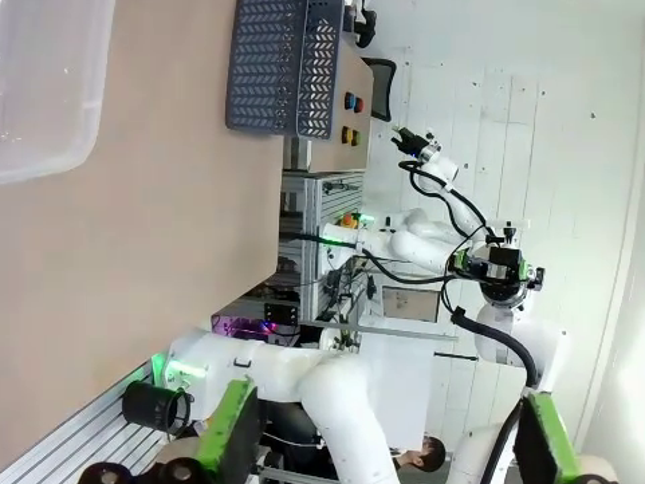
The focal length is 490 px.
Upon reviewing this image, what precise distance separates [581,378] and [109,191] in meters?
3.340

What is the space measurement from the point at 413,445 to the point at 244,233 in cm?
143.8

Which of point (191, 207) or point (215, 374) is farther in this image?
point (215, 374)

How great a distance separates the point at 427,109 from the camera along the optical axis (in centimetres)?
299.1

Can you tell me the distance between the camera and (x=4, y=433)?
0.371 meters

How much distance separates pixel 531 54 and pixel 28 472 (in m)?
3.214

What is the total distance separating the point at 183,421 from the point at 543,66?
2.937m

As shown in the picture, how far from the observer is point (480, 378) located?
3.174 metres

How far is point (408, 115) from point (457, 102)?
1.086ft

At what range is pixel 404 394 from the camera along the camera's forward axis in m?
2.000

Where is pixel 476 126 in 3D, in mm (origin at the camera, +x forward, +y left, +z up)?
(2926, -965, 745)

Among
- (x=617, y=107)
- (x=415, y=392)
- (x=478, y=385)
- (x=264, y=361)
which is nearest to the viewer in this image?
(x=264, y=361)

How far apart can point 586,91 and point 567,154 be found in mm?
446

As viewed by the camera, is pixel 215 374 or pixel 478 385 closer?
pixel 215 374

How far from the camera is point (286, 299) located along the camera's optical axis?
6.902 ft

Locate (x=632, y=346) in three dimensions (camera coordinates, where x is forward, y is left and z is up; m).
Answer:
(2.554, -1.928, -0.631)

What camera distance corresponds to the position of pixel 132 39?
517mm

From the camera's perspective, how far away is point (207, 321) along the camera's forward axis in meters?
0.796

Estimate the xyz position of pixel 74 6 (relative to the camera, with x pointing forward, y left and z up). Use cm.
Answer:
(41.3, 25.6, 24.3)

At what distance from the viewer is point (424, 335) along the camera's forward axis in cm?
201.1

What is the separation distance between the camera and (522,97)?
2.823 metres

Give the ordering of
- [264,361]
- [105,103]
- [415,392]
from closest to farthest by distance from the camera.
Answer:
[105,103] → [264,361] → [415,392]

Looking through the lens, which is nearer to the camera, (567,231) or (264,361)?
(264,361)
